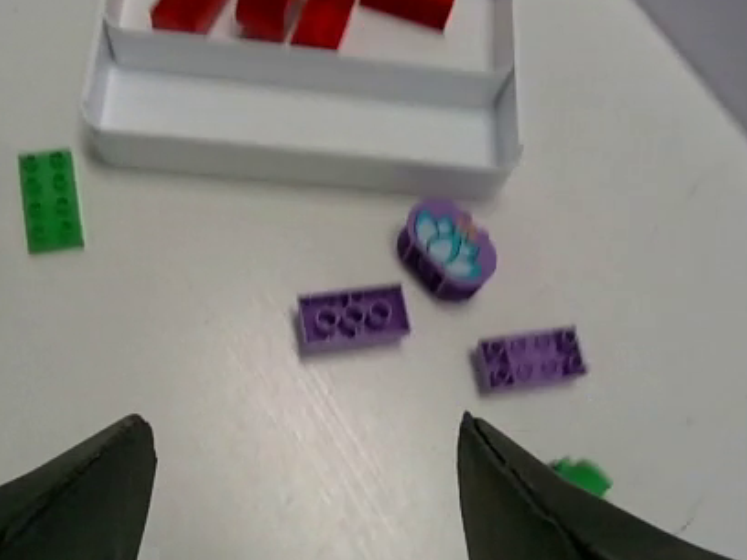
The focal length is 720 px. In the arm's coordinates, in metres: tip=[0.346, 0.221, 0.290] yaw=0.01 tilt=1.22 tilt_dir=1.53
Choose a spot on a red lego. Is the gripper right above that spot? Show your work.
Red lego: at (191, 4)
Going straight down, the gripper lands at: (256, 538)
Error right in the picture: about -0.057 m
Error up in the picture: about 0.331 m
Picture right, in the arm's axes = (cos(yaw), sin(yaw)) = (cos(0.01), sin(0.01)) = (1.000, 0.010)
Picture up, in the arm's axes = (-sin(yaw), cos(yaw)) = (-0.010, 1.000)
Move = error right * picture right + error up * picture up = -0.057 * (1.000, 0.010) + 0.331 * (-0.010, 1.000) = (-0.060, 0.330) m
Target = tip + move = (0.346, 0.221) + (-0.060, 0.330) = (0.286, 0.551) m
Length of the move = sqrt((-0.060)^2 + 0.330^2) = 0.335 m
Lined up (within 0.02 m)? 0.335 >= 0.02, so no
